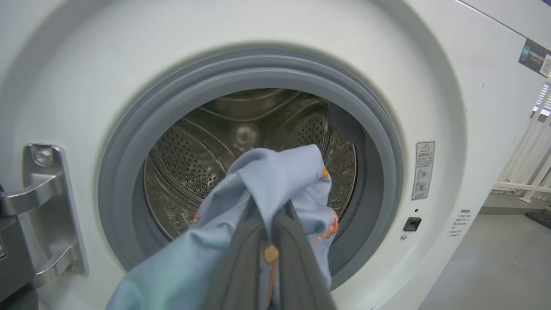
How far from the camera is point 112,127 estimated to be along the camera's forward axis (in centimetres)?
14.2

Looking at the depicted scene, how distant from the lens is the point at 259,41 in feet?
0.474

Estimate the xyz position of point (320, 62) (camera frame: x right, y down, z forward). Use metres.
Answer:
(0.036, -0.067, 0.161)

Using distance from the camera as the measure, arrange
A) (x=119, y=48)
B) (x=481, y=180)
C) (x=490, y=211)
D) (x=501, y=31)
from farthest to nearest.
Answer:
(x=490, y=211) → (x=481, y=180) → (x=501, y=31) → (x=119, y=48)

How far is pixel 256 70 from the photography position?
0.150 m

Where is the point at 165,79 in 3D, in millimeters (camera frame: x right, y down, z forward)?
(-72, -47, 139)

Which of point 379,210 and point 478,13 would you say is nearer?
point 478,13

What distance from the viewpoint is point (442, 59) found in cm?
17.6

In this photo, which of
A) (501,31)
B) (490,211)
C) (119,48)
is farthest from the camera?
(490,211)

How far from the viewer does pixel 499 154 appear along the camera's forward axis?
232 mm

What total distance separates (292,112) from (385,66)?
293 millimetres

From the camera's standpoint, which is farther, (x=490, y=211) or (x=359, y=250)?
(x=490, y=211)

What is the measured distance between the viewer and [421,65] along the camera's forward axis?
0.597 ft

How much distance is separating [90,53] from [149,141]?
0.064 m

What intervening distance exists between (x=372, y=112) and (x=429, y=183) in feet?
0.442

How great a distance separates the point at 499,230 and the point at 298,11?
1583mm

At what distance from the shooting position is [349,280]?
0.924 feet

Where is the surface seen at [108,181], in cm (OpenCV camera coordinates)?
(-12.3, 2.4, 15.4)

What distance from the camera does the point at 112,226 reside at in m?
0.169

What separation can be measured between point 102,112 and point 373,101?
0.687 feet

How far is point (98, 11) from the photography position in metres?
0.116

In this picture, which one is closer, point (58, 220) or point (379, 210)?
point (58, 220)

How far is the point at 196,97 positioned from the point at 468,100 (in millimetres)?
247
